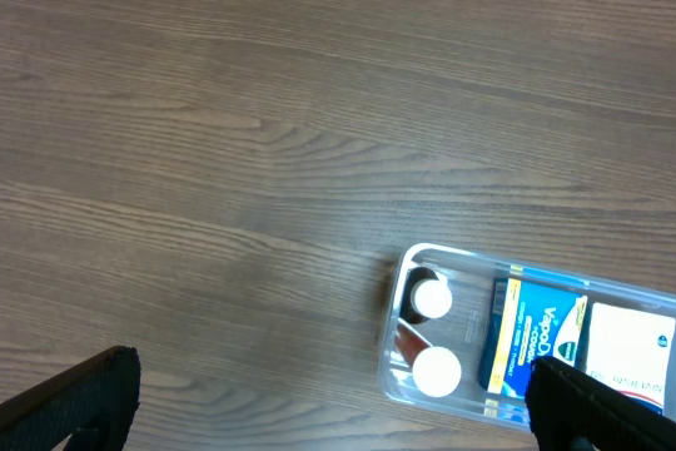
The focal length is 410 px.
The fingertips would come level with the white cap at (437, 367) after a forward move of 14.3 cm.
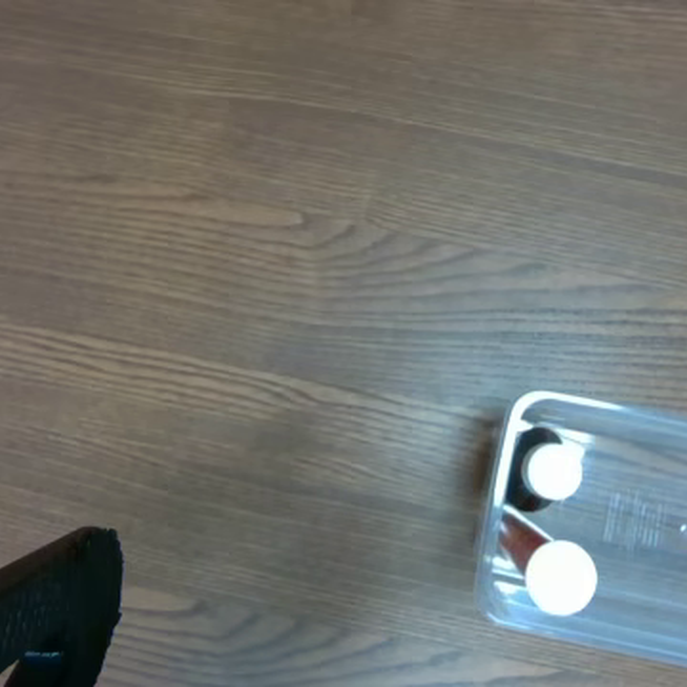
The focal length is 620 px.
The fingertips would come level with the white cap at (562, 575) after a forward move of 14.7 cm.
